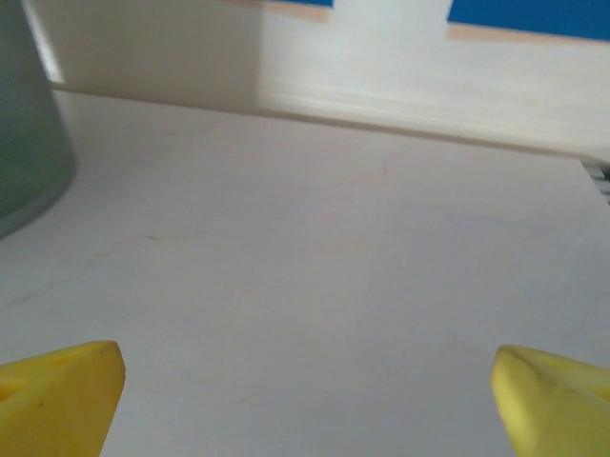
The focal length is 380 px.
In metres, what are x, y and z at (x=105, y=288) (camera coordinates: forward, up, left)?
(0.283, -0.045, 0.150)

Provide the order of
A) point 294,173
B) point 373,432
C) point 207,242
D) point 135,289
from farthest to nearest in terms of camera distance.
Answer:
point 294,173
point 207,242
point 135,289
point 373,432

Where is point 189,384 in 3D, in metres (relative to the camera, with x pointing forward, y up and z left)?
(0.236, -0.099, 0.072)

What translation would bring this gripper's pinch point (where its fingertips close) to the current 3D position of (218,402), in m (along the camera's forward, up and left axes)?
(0.136, -0.074, 0.053)

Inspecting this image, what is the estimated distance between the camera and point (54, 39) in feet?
1.58

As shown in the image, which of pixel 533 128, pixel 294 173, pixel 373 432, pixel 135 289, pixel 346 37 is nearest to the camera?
pixel 373 432

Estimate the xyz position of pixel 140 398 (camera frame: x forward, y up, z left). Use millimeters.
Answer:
(228, -104, 100)

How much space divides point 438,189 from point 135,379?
0.33m

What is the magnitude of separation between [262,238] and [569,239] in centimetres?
29.2

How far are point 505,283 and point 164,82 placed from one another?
471 mm

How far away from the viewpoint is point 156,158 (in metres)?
0.40

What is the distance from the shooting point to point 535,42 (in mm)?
401

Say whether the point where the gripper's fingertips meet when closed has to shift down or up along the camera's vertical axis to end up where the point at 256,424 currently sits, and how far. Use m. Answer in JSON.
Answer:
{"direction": "down", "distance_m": 0.083}

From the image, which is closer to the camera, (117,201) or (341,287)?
(341,287)

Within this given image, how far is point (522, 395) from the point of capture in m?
0.08

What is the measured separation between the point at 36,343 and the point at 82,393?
218 millimetres

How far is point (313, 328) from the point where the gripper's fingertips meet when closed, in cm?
18.1

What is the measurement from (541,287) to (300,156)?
0.874 ft

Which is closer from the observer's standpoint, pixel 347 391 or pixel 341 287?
pixel 347 391

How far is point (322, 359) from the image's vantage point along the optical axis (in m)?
0.25

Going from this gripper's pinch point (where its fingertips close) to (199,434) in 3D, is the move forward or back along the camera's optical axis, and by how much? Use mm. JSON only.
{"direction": "forward", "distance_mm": 122}

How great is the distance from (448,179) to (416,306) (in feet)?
0.60

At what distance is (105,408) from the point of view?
8.7cm

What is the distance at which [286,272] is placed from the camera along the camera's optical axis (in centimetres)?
30.5

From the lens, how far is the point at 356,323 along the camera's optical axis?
0.906 ft

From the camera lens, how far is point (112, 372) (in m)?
0.09

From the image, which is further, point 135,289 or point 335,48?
point 335,48
